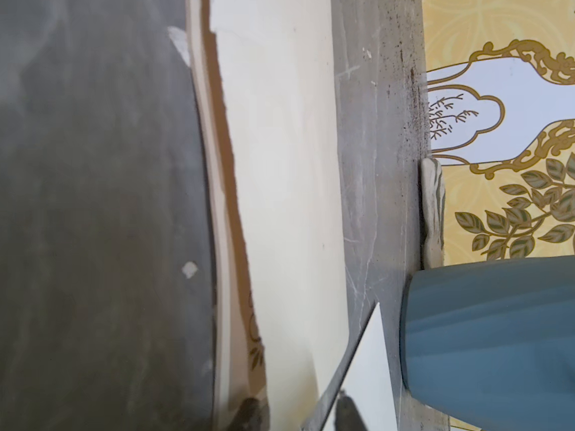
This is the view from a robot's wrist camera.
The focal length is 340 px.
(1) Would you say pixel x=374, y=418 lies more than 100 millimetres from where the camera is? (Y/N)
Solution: Y
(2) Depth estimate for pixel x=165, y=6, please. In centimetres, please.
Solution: It's roughly 8.3 centimetres from the lens.
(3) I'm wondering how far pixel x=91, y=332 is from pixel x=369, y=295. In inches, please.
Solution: Best guess: 7.4 inches.
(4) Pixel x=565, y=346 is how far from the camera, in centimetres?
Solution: 20.7 centimetres, roughly.
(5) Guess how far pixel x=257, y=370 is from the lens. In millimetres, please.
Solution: The depth is 113 millimetres.
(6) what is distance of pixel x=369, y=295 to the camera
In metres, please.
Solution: Approximately 0.227 metres.
